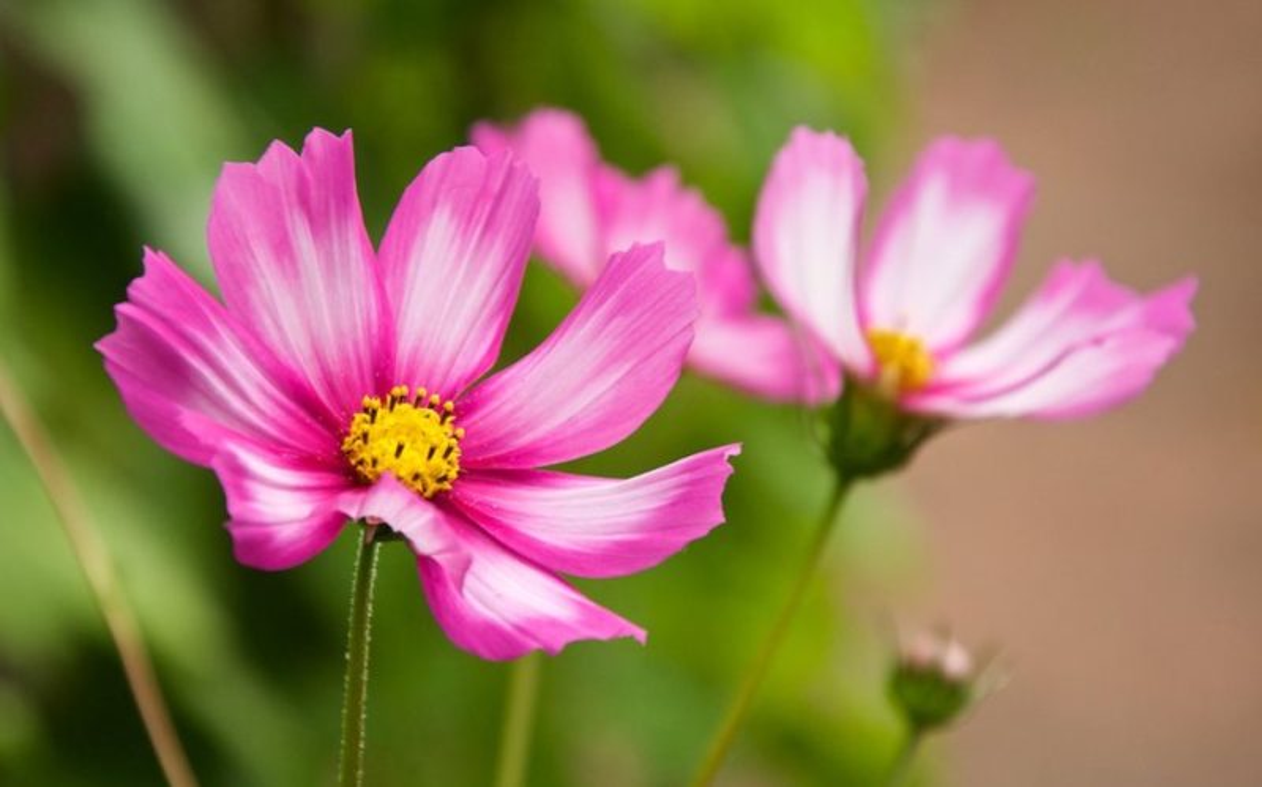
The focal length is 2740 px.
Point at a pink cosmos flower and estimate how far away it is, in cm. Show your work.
Position in the image: (410, 390)
Opposite edges: (145, 253), (704, 532)
Size in pixels = √((704 - 145)² + (532 - 253)²) = 625 px
Real size ≈ 6.8 cm
Depth = focal length · real size / size in pixels = 2740 · 6.8 / 625 = 29.8 cm
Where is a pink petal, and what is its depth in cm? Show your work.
Position in the image: (303, 265)
Opposite edges: (268, 149), (347, 417)
Size in pixels = √((347 - 268)² + (417 - 149)²) = 279 px
Real size ≈ 3.0 cm
Depth = focal length · real size / size in pixels = 2740 · 3.0 / 279 = 29.5 cm
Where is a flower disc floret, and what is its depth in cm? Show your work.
Position in the image: (406, 440)
Opposite edges: (347, 429), (459, 453)
Size in pixels = √((459 - 347)² + (453 - 429)²) = 115 px
Real size ≈ 1.3 cm
Depth = focal length · real size / size in pixels = 2740 · 1.3 / 115 = 31.0 cm
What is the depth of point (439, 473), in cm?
30.6
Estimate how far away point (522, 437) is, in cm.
30.8
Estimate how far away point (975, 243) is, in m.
0.42
